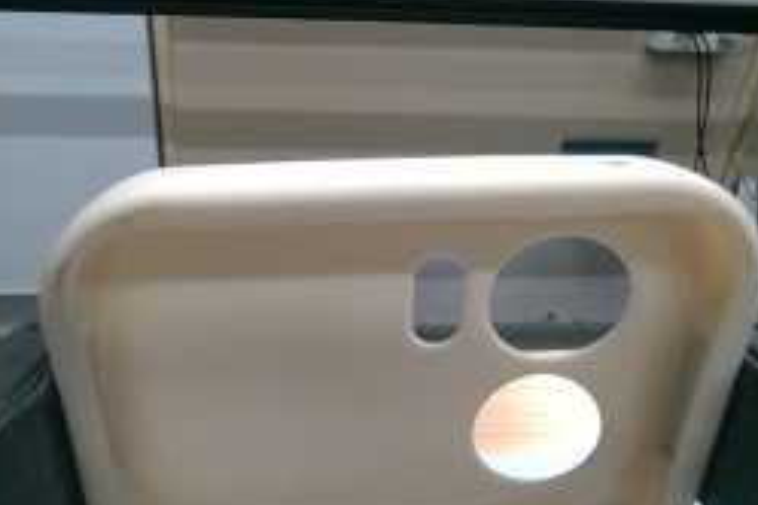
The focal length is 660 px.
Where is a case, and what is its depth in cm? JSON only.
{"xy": [385, 491], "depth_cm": 8.5}
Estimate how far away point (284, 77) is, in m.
1.235
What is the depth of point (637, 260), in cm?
7.4
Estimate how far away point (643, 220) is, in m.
0.071
